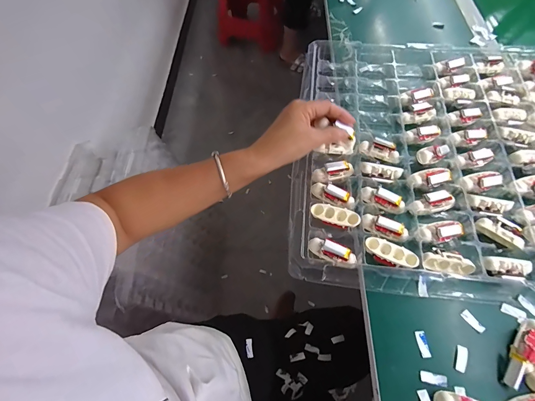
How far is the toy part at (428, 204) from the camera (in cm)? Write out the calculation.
Edge pixels: (407, 209), (454, 197)
Actual span: about 6.8 cm
Span in the image = sqrt((454 - 407)^2 + (209 - 197)^2) = 49 px
Focal length: about 290 px
Depth = focal length * actual span / span in the image = 290 * 6.8 / 49 = 40.2 cm
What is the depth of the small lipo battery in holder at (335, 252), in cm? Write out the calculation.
Edge pixels: (308, 241), (356, 262)
Actual span: about 6.9 cm
Span in the image = sqrt((356 - 308)^2 + (262 - 241)^2) = 52 px
Depth = focal length * actual span / span in the image = 290 * 6.9 / 52 = 38.5 cm
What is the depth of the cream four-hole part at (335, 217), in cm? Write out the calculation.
Edge pixels: (310, 210), (360, 222)
Actual span: about 7.1 cm
Span in the image = sqrt((360 - 310)^2 + (222 - 210)^2) = 51 px
Depth = focal length * actual span / span in the image = 290 * 7.1 / 51 = 40.4 cm
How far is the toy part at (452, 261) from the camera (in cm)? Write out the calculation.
Edge pixels: (422, 257), (475, 269)
Actual span: about 6.9 cm
Span in the image = sqrt((475 - 422)^2 + (269 - 257)^2) = 54 px
Depth = focal length * actual span / span in the image = 290 * 6.9 / 54 = 37.1 cm
